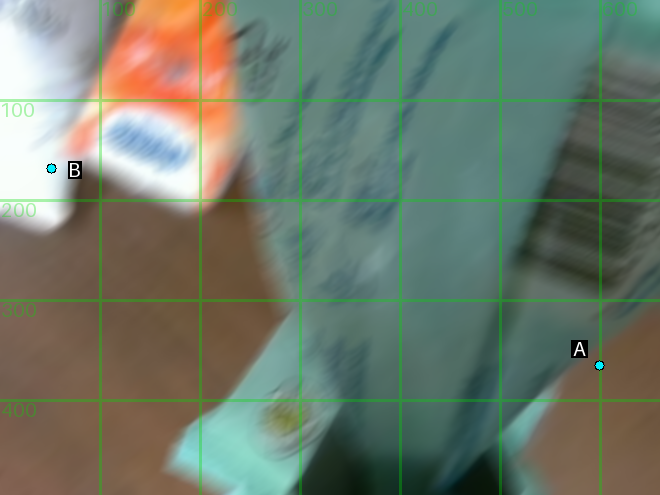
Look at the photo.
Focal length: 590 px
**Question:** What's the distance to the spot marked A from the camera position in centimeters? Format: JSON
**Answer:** {"value_cm": 22.6}

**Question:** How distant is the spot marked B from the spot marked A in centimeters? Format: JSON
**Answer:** {"value_cm": 22.0}

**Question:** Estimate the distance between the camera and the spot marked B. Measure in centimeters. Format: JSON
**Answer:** {"value_cm": 22.0}

